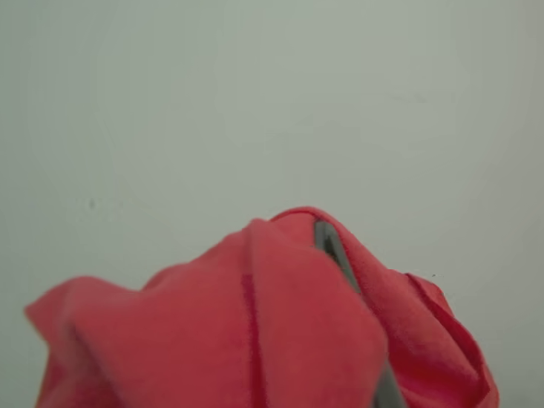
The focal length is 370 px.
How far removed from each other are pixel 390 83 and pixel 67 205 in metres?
0.466

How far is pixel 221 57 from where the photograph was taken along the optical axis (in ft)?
1.547

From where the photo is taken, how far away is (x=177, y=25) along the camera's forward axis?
1.495ft

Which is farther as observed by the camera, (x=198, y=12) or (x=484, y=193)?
(x=484, y=193)

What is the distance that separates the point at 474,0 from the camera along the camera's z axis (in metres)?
0.530

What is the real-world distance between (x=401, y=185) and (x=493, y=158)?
18.2 cm

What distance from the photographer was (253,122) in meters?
0.492

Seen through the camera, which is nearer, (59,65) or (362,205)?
(59,65)

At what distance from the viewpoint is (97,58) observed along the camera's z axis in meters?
0.446

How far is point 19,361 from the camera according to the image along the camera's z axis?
0.485 m

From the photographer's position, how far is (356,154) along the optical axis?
1.735ft

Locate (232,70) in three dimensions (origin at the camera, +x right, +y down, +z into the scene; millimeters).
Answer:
(-51, -172, 477)

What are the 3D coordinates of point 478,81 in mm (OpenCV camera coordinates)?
(332, -199, 556)

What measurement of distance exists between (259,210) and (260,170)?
0.055m

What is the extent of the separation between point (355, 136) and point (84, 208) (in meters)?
0.372

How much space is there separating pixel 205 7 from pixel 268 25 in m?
0.080

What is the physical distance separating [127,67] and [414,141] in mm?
415

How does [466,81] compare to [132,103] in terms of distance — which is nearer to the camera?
[132,103]

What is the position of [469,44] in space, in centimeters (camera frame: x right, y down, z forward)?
(30.9, -25.3, 54.1)

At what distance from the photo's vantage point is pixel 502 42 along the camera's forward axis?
1.801 ft

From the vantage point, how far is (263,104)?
49.1 cm
